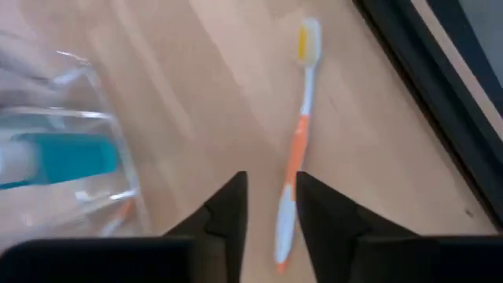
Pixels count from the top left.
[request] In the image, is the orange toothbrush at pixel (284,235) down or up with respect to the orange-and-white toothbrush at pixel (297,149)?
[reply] Down.
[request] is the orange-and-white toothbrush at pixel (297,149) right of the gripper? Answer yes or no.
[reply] Yes.
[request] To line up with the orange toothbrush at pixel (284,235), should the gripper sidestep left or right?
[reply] Right.
